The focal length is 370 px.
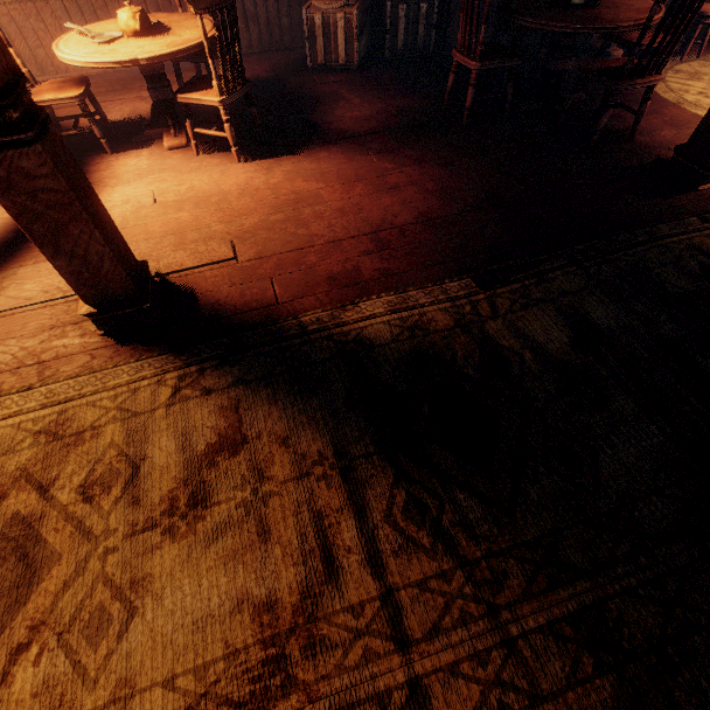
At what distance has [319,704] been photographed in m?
1.23

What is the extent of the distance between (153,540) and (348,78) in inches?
209

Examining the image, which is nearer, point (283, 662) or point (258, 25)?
point (283, 662)

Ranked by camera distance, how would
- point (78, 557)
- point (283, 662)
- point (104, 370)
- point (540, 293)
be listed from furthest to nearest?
point (540, 293), point (104, 370), point (78, 557), point (283, 662)

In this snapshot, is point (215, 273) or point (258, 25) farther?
point (258, 25)

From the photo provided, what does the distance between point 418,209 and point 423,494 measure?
2220 mm

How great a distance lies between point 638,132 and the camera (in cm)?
365

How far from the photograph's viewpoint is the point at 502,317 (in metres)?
2.22

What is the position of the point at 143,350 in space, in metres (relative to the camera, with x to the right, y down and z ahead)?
(-1.24, -0.02, 2.17)

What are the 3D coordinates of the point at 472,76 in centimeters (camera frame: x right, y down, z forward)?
(110, -260, 351)

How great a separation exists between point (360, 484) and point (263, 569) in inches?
19.9

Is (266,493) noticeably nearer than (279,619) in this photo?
No

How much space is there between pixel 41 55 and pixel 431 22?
5.04 metres

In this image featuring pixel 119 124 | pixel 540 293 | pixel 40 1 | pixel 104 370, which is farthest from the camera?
pixel 40 1

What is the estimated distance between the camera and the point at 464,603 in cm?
138

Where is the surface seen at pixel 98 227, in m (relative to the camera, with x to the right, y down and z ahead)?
(-1.27, -0.64, 1.84)

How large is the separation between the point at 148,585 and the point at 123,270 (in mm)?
1551

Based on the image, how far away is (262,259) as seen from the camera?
8.66 feet

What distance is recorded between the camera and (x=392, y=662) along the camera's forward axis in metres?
1.29

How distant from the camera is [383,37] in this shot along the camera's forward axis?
16.0ft

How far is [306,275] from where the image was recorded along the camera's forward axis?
8.32 ft

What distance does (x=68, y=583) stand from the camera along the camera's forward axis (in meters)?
1.45

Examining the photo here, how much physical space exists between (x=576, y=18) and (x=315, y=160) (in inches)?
97.2
